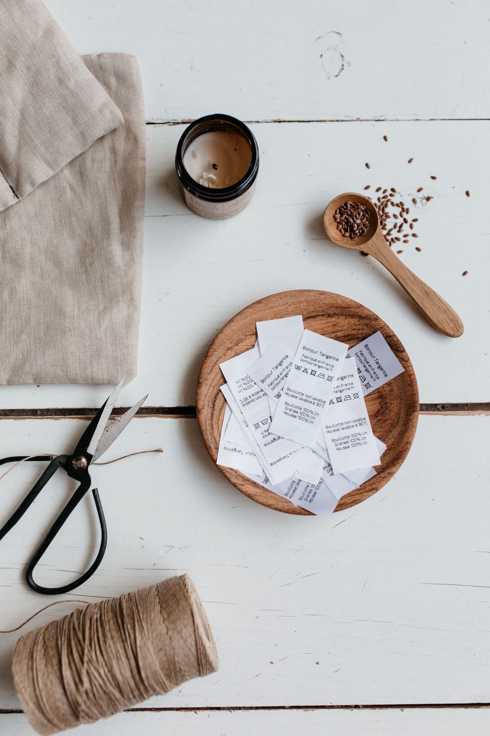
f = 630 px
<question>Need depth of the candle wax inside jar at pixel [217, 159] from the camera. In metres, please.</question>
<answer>About 0.492 metres from the camera.</answer>
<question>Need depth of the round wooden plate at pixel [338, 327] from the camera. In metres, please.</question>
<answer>About 0.506 metres from the camera.</answer>
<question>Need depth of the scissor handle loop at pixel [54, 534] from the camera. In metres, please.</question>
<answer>About 0.494 metres from the camera.</answer>
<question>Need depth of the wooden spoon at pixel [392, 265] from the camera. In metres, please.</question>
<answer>About 0.516 metres from the camera.</answer>
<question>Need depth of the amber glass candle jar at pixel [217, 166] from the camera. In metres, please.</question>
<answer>About 0.492 metres from the camera.</answer>
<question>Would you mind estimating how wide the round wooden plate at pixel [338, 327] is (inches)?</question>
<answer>I'd say 6.9 inches.</answer>
